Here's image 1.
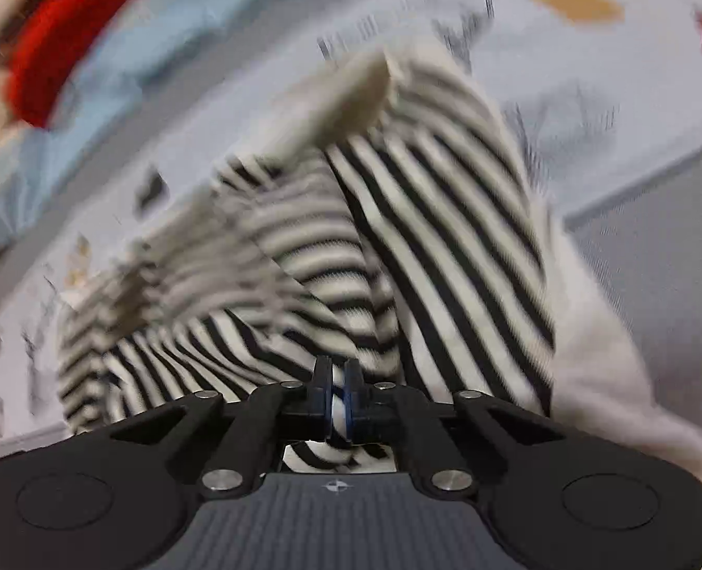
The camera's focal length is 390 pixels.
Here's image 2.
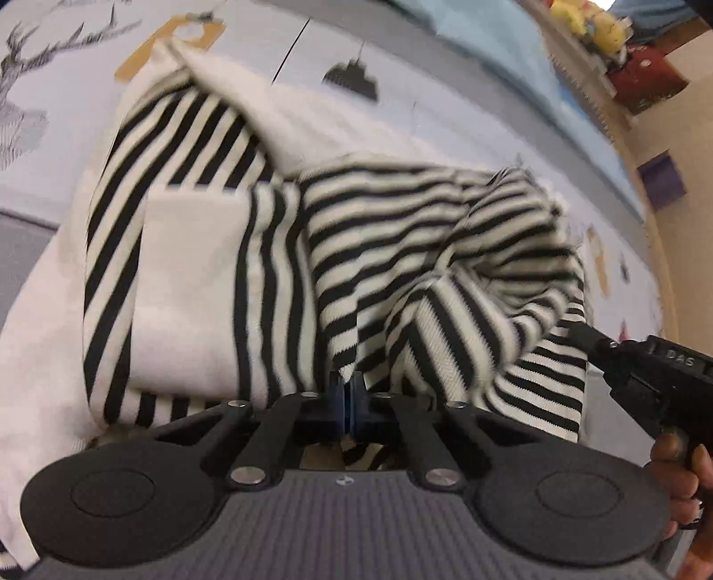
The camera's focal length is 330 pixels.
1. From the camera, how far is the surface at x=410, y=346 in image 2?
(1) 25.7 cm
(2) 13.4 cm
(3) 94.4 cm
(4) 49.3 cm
2
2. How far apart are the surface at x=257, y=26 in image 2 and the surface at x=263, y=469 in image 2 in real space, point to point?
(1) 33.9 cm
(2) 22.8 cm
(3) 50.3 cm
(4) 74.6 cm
1
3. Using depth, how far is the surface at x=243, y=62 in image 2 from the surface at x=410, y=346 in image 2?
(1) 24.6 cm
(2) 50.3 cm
1
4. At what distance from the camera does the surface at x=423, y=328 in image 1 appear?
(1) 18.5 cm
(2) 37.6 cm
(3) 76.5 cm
1
